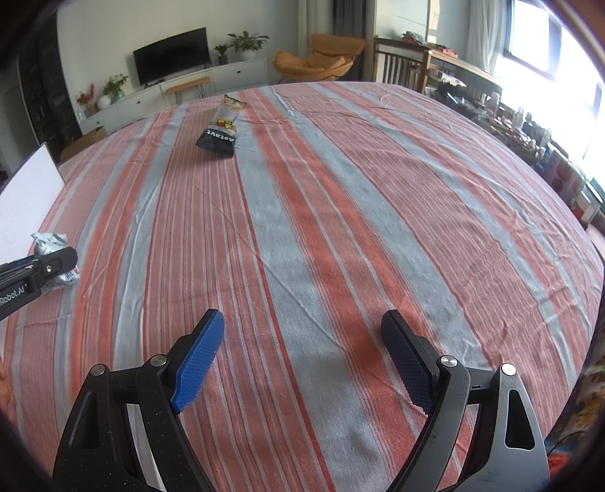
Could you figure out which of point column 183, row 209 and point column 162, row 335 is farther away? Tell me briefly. Point column 183, row 209 is further away.
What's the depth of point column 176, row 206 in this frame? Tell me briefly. Around 0.185 metres.
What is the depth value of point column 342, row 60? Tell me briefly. That's 1.366 metres.
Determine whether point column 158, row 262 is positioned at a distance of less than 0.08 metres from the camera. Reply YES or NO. NO.
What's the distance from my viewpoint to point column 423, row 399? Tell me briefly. Somewhere near 0.061 metres.
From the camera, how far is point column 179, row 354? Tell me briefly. It's about 0.074 metres away.
